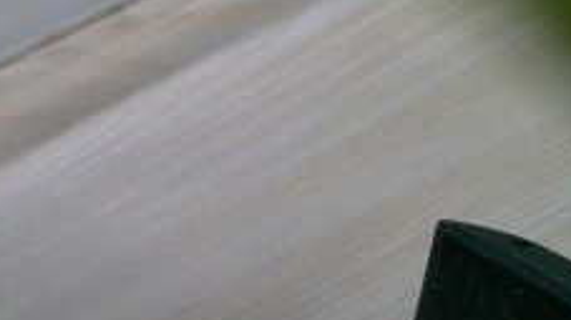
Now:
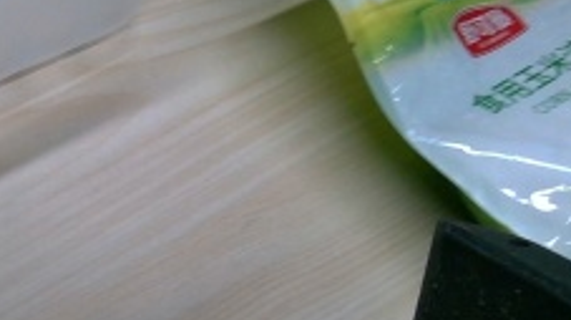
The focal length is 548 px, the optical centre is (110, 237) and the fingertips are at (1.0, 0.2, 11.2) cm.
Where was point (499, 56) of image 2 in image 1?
out of view
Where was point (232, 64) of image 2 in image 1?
out of view
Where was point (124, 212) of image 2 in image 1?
[295, 111]
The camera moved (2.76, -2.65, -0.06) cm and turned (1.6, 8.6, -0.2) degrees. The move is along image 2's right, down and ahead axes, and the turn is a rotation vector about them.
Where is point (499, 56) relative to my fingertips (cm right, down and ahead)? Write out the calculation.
Match in image 1: out of view, so can't triangulate
Estimated depth ≈ 20.0 cm
Right of the camera ≈ 14.4 cm
Down from the camera ≈ -6.7 cm
Offset = (right, down, depth) − fingertips = (14.4, -6.7, 20.0) − (1.0, 0.2, 11.2) = (13.4, -6.9, 8.8) cm
Between the fingers? no
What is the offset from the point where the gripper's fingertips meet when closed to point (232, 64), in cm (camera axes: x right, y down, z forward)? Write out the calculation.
Match in image 1: out of view, so can't triangulate
Estimated depth ≈ 21.2 cm
Right of the camera = (x − centre x) × depth / focal length = (232 − 110) × 21.2 / 548 = 4.7 cm
Down from the camera = (y − centre y) × depth / focal length = (64 − 237) × 21.2 / 548 = -6.7 cm
Offset = (right, down, depth) − fingertips = (4.7, -6.7, 21.2) − (1.0, 0.2, 11.2) = (3.7, -6.9, 10.0) cm
Between the fingers? no
